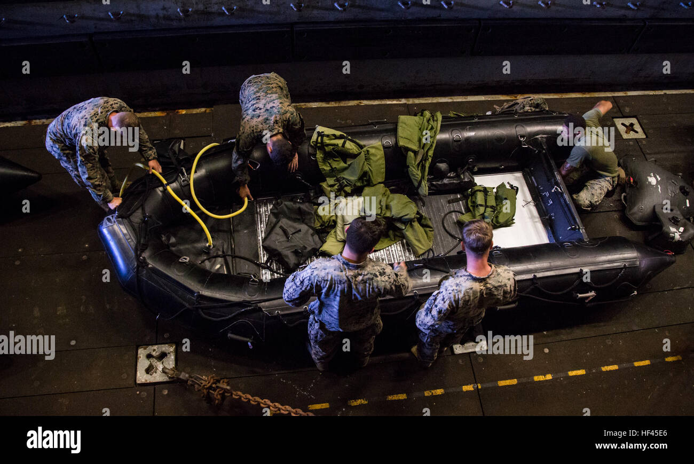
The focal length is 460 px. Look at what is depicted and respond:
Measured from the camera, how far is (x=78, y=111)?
119 inches

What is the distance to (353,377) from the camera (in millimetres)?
3209

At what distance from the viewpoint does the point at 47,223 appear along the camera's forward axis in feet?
12.1

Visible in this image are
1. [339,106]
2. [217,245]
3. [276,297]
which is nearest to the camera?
[276,297]

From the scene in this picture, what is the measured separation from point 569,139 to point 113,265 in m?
3.51

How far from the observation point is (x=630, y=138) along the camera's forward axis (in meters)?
4.47

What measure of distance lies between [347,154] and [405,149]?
46 centimetres

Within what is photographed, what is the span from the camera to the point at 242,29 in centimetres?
385

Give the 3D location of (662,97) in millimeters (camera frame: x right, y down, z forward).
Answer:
(3285, -1396, 4801)

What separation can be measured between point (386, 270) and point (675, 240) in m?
2.72

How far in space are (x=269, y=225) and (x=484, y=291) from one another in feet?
5.68

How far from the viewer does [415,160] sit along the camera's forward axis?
3.58 metres

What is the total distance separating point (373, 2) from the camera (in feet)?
12.8

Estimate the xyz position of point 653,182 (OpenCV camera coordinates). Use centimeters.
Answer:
(253, -41, 380)

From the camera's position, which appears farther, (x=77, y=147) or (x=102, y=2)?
(x=102, y=2)

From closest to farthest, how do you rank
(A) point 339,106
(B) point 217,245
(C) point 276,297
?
1. (C) point 276,297
2. (B) point 217,245
3. (A) point 339,106

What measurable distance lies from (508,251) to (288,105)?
6.03ft

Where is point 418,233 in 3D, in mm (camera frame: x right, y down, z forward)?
(538, 12, 3455)

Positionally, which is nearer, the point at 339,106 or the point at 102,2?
the point at 102,2

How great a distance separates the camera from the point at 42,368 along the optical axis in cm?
315

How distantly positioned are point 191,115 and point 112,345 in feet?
7.15

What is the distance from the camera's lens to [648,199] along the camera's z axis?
3783 millimetres

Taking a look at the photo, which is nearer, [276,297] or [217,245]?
[276,297]
